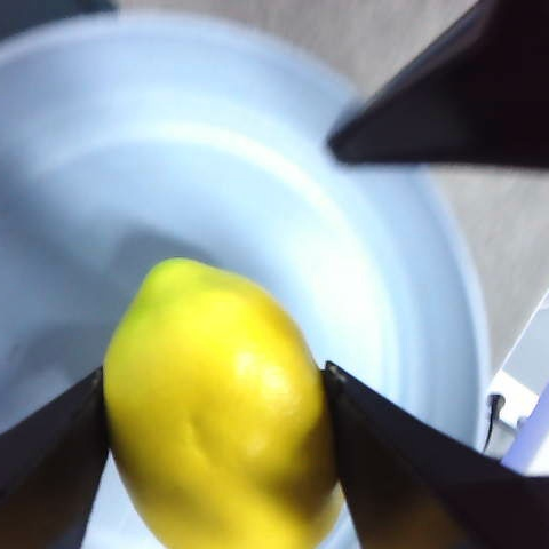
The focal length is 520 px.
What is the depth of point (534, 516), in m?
0.06
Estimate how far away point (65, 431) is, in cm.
9.7
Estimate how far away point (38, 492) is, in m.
0.09
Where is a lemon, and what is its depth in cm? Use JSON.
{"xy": [217, 411], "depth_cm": 10.6}
